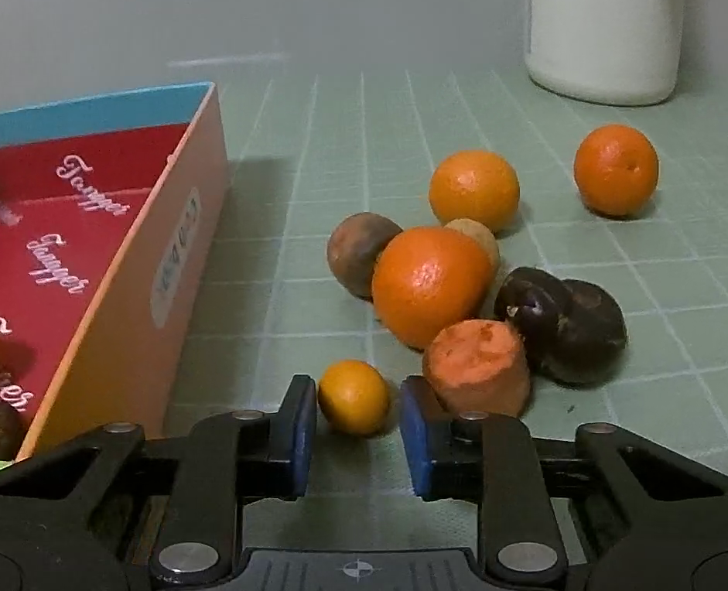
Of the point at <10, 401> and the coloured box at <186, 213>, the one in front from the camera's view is the point at <10, 401>.
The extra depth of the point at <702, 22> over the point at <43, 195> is 15.6 centimetres.
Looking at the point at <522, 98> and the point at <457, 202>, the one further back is the point at <522, 98>.
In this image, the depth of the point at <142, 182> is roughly 29.8 centimetres.
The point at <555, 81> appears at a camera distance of 40.0 centimetres.
